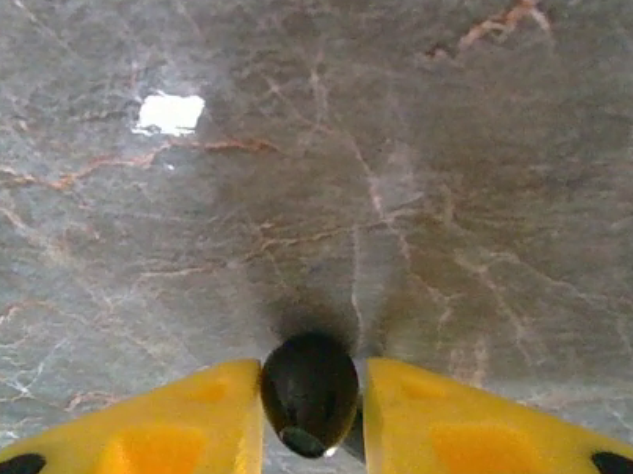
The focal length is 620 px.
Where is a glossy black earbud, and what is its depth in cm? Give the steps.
Location: (308, 377)
Edge pixels: (310, 333), (310, 457)
Size in pixels = 457 − 333 = 124 px
Real size ≈ 1.7 cm
Depth = focal length × real size / size in pixels = 620 × 1.7 / 124 = 8.5 cm
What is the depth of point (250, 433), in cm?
7.6
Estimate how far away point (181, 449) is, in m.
0.07
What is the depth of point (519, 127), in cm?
6.5
